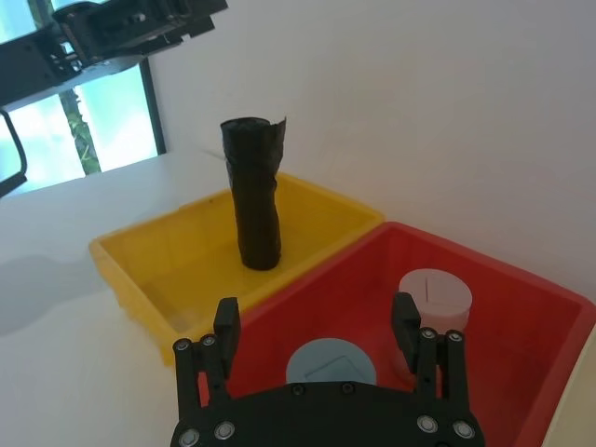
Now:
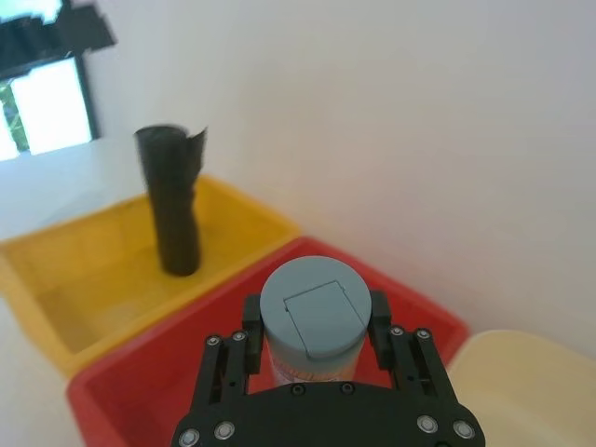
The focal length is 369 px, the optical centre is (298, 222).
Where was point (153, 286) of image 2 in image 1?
[236, 279]
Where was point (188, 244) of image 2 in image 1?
[270, 235]
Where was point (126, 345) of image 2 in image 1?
hidden
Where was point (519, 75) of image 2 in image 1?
out of view
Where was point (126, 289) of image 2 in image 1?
[211, 282]
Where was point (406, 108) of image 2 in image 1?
[495, 78]
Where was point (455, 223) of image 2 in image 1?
[558, 197]
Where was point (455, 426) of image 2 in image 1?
on the gripper
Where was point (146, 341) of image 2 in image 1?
[249, 321]
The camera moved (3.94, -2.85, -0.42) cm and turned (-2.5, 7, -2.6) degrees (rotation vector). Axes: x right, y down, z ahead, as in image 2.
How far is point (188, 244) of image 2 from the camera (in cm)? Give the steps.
Same point in image 1: (270, 235)
Lens distortion: small
Corrected for the turn = (270, 235) rotated by (2.5, -7, 2.6) degrees = (224, 217)
Shift in x = 224 - 188 = 36 px
Pixels from centre = 224 - 298 = -74 px
Depth = (focal length * move right - pixels from centre * move ahead) / shift = (369 * 3.94 - (-74) * (-0.42)) / 36 = (1453.86 - 31.08) / 36 = 1422.78 / 36 = 39.5 cm
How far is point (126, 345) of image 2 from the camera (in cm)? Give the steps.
Same point in image 1: hidden, so can't triangulate
Depth by eye ≈ 25.7 cm
